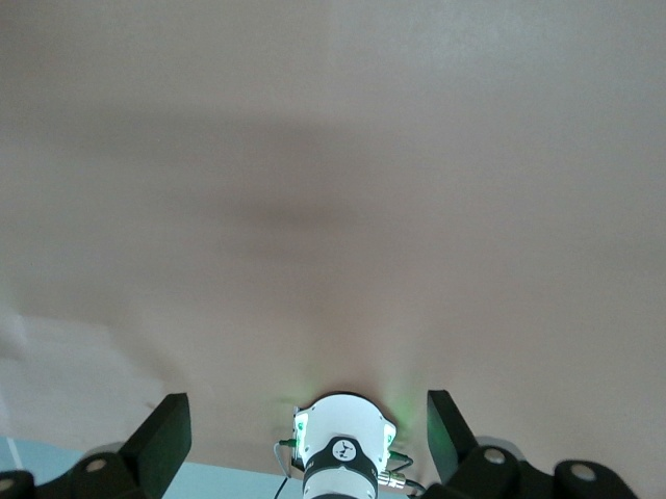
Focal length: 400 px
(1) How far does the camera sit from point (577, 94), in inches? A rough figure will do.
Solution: 20
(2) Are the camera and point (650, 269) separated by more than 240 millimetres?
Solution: yes
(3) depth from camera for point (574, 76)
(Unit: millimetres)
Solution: 489
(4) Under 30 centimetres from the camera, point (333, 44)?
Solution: no
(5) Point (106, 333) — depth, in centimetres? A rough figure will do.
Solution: 72
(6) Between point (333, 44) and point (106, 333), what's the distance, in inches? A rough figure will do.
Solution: 24
